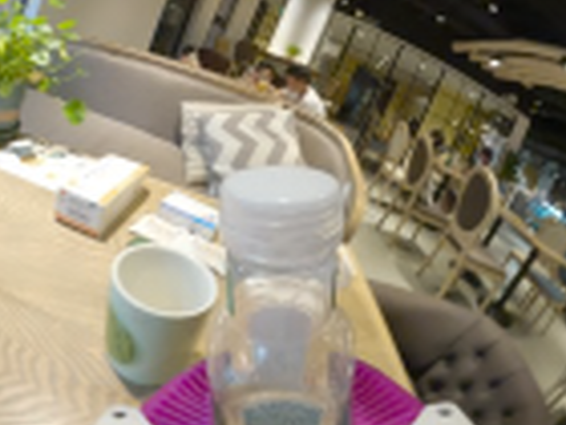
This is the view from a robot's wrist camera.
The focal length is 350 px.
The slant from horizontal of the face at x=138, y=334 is 89 degrees.
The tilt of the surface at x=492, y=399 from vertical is 26 degrees.
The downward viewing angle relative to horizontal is 21 degrees.
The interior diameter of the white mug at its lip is 0.079 m.
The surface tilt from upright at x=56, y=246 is 90 degrees.
